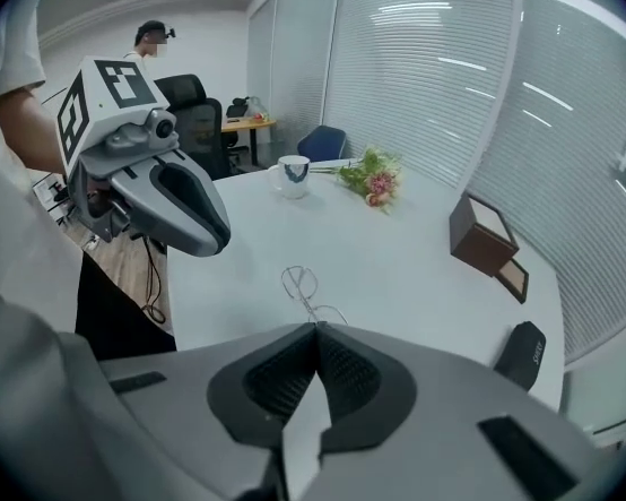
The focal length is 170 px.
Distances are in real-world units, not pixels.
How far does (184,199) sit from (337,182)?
45.3 cm

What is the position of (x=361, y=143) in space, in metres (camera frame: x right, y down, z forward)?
(0.304, -0.678, 0.944)

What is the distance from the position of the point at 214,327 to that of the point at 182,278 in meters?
0.105

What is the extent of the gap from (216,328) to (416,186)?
29.58 inches

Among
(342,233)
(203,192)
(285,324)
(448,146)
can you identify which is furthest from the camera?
(448,146)

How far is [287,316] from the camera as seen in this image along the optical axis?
221 mm

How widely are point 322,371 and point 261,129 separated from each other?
2875 mm

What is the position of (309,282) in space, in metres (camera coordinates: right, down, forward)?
(-0.006, 0.049, 0.262)

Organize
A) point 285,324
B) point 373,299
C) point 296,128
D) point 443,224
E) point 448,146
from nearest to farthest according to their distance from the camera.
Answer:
point 285,324 < point 373,299 < point 443,224 < point 448,146 < point 296,128

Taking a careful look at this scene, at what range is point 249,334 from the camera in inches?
7.82

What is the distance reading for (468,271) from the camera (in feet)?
0.979

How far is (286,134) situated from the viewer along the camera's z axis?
1.652 meters

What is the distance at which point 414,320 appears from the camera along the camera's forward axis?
227mm

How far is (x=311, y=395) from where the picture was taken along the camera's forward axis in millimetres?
159

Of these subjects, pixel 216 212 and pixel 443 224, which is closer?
pixel 216 212

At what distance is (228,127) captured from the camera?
123.0cm

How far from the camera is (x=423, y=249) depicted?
1.100 ft

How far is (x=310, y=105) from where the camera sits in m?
1.162

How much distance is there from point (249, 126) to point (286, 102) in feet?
1.772

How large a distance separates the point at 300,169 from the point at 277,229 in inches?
5.79

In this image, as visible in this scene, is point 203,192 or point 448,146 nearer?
point 203,192

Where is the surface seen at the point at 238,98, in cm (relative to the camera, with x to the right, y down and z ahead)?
(-115.1, -230.0, 194.7)
